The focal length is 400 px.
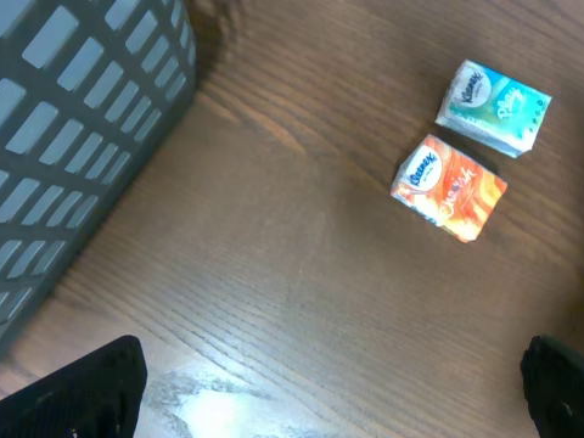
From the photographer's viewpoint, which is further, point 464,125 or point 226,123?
point 226,123

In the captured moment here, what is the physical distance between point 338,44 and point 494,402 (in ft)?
1.04

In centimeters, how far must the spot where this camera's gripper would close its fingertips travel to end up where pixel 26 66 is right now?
16.2

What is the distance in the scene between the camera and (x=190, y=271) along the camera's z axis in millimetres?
320

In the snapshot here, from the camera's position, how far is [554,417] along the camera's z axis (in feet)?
0.25

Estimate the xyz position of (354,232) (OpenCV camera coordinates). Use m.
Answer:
(0.051, 0.011, 0.315)

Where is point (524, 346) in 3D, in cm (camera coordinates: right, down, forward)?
(18.4, 10.0, 29.3)

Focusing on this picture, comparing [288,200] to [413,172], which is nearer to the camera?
[413,172]

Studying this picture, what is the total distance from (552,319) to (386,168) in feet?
0.59

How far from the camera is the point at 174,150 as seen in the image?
334 millimetres

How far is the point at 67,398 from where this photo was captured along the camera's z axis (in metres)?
0.08

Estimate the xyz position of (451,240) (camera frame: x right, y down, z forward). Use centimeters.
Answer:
(12.9, 1.7, 30.8)

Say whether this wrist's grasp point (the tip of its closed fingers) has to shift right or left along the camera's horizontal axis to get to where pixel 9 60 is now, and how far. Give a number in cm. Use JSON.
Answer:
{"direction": "left", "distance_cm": 11.3}

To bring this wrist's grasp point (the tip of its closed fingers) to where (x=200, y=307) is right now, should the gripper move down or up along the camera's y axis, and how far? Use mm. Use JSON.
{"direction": "down", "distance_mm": 35}

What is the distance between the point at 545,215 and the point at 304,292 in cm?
20.8

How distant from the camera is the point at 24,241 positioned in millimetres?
237

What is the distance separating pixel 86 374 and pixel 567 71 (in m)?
0.40

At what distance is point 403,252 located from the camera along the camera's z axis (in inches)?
12.21

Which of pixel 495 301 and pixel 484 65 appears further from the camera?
pixel 484 65

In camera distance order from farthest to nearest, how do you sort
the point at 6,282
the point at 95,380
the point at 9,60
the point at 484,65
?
the point at 484,65
the point at 6,282
the point at 9,60
the point at 95,380

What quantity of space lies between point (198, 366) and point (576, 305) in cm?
30.2

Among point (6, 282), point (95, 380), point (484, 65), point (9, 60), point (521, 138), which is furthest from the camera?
point (484, 65)

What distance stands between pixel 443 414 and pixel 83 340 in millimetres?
283

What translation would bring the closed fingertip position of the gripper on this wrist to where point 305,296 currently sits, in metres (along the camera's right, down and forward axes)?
(0.003, 0.027, 0.216)

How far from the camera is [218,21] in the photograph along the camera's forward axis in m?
0.35

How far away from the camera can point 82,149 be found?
230 mm

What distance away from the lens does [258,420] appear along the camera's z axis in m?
0.30
